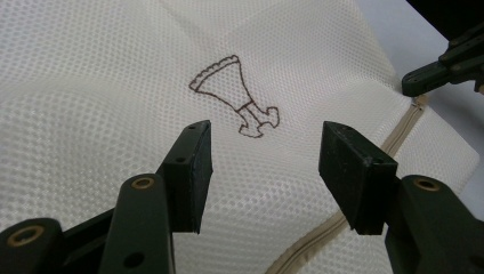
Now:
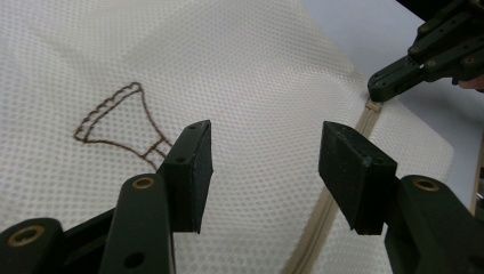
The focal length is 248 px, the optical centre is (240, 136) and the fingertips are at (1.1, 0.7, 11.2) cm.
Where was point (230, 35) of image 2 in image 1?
[305, 33]
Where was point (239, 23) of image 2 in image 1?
[313, 24]
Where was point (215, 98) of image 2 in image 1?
[288, 80]
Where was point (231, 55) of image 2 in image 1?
[303, 48]
